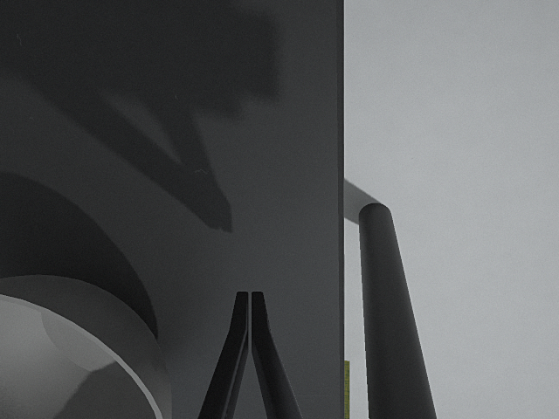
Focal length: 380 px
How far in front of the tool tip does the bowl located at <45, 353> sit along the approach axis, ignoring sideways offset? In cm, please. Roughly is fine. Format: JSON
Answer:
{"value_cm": 4}
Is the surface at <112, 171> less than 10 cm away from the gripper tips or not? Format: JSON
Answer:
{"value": true}
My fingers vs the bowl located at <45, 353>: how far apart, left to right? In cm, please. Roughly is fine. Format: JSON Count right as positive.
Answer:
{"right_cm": -12}
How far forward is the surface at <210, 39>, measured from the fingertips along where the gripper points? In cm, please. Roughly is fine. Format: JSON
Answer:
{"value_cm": 4}
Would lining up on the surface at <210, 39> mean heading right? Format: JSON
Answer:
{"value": false}
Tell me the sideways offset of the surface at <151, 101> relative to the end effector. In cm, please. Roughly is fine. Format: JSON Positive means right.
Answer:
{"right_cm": -4}
